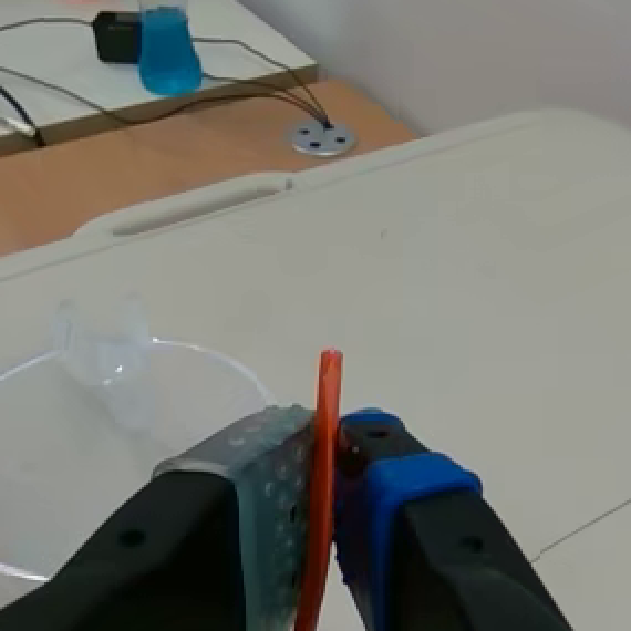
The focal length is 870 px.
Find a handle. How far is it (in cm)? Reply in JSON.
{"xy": [173, 209], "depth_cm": 47.8}
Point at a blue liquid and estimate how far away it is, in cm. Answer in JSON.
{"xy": [169, 65], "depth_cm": 96.2}
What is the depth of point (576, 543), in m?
0.334
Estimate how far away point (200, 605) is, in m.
0.093
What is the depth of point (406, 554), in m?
0.097
